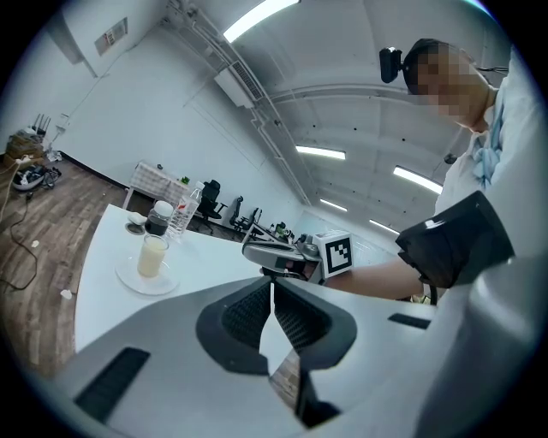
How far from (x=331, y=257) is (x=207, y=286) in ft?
1.050

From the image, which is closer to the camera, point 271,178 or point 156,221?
point 156,221

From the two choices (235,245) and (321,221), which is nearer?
(235,245)

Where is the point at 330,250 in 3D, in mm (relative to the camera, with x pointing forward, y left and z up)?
(198, -93, -54)

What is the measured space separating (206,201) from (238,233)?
5.523 feet

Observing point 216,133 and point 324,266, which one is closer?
point 324,266

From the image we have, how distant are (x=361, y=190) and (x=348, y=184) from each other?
1.777ft

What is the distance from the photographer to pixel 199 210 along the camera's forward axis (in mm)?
2607

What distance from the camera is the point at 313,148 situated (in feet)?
8.465

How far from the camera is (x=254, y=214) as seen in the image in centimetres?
442.4

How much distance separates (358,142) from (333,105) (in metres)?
1.101

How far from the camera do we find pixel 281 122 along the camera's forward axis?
262.5 centimetres

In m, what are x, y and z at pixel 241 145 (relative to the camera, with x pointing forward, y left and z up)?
(3.146, 0.883, 1.933)

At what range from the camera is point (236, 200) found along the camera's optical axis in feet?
12.245

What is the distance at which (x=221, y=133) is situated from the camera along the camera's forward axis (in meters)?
2.631

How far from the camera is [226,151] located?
9.628ft

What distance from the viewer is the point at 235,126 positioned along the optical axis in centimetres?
280.3
